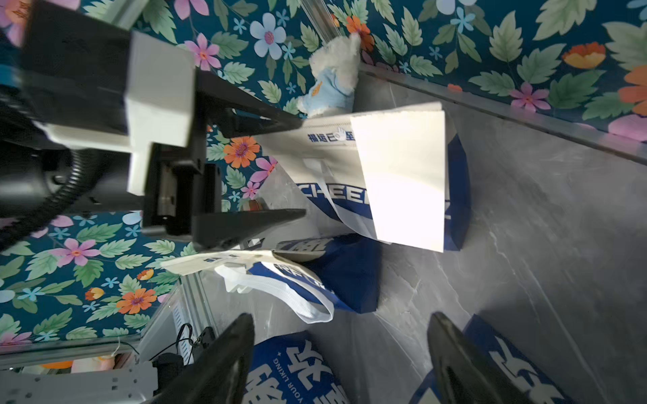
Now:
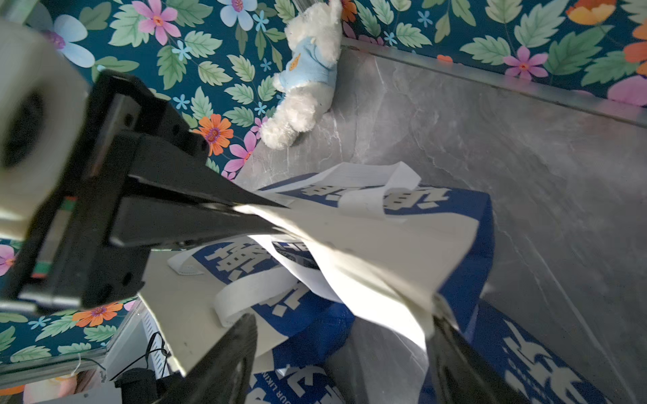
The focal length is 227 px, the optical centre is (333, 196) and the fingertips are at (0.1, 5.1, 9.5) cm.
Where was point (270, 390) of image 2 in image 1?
[283, 381]
